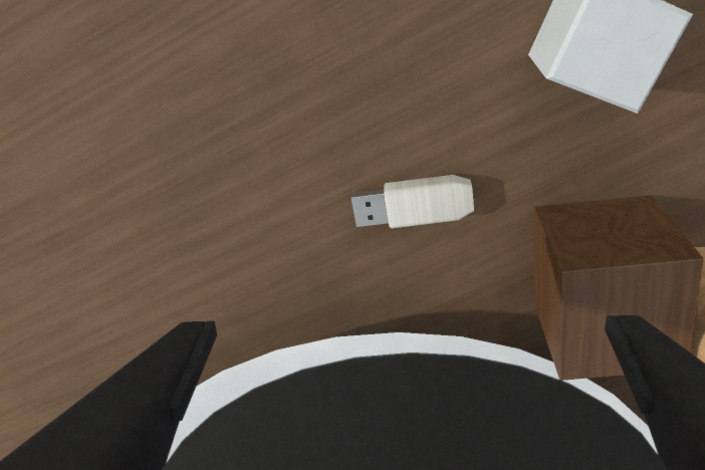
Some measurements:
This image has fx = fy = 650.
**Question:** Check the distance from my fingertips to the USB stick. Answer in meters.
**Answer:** 0.076

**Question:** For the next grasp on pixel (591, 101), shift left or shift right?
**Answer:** right

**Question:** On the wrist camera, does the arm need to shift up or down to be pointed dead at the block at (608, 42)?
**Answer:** up

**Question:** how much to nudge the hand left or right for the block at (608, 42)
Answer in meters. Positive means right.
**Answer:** +0.055

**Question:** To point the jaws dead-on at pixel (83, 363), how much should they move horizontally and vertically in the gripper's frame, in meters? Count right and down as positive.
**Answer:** (-0.134, +0.080)

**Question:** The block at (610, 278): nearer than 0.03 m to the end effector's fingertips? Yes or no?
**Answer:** No.

